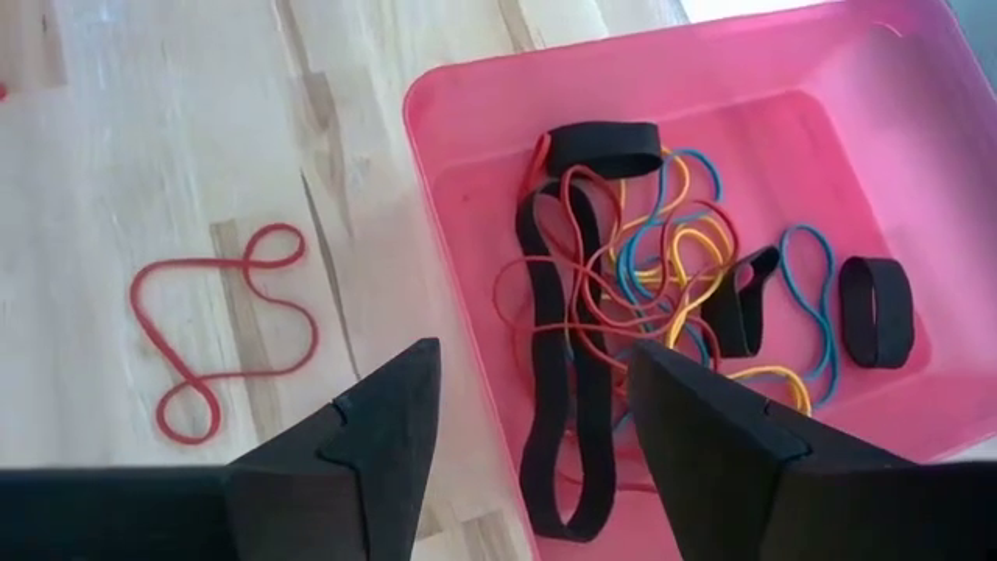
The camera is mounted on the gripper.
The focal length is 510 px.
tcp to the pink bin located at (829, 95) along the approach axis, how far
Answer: 21.1 cm
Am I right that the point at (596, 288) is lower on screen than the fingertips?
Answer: No
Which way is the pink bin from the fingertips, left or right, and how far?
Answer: Right 18.1 cm
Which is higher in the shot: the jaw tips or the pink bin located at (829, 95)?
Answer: The pink bin located at (829, 95)
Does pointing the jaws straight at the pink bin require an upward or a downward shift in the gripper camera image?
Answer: Up
